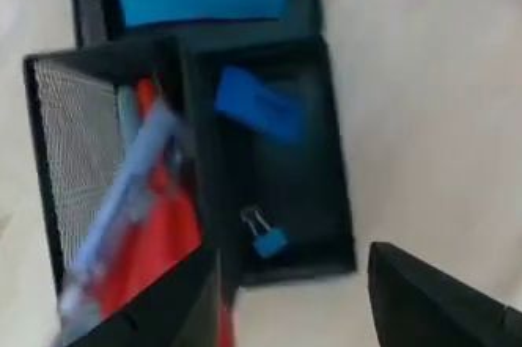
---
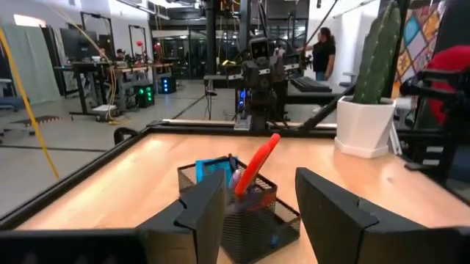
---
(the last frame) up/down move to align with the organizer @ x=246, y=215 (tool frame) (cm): down by 12
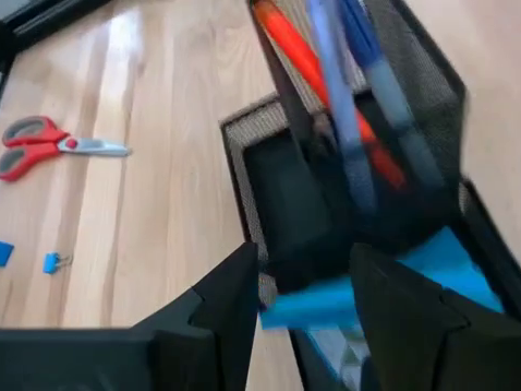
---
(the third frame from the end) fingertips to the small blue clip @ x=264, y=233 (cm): 15
